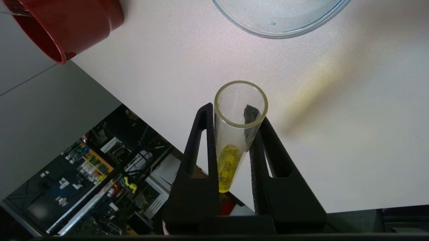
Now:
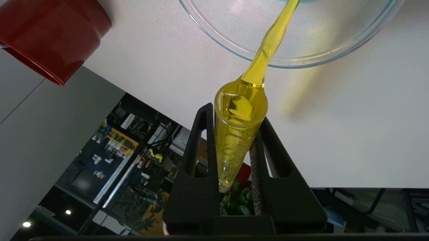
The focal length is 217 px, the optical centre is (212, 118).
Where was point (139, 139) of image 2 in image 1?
[115, 164]
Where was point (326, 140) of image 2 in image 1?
[309, 149]
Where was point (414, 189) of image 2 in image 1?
[389, 208]
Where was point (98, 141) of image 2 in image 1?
[71, 161]
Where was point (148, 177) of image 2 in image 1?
[117, 209]
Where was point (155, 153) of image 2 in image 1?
[129, 182]
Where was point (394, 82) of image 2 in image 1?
[370, 77]
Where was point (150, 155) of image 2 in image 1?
[124, 184]
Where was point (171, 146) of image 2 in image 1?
[147, 179]
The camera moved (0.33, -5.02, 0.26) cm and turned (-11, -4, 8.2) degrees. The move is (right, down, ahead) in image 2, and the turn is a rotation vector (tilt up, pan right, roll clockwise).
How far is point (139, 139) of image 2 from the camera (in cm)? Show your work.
In image 1: (115, 164)
Lens distortion: small
With the camera's turn undone = (115, 164) rotated by (11, 4, -8.2) degrees = (139, 133)
Disparity in y = 133 - 139 = -6 px, too small to triangulate
Estimated depth: about 211.1 cm
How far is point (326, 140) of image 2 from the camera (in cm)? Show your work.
In image 1: (309, 149)
Lens distortion: small
With the camera's turn undone = (309, 149) rotated by (11, 4, -8.2) degrees = (328, 92)
Disparity in y = 92 - 140 = -48 px
Pixels from centre = 92 - 118 = -26 px
Depth = (focal length * move down - pixels from centre * move ahead) / disparity = (217 * (-5.02) - (-26) * 0.26) / (-48) = (-1089.34 - (-6.76)) / (-48) = -1082.58 / (-48) = 22.6 cm
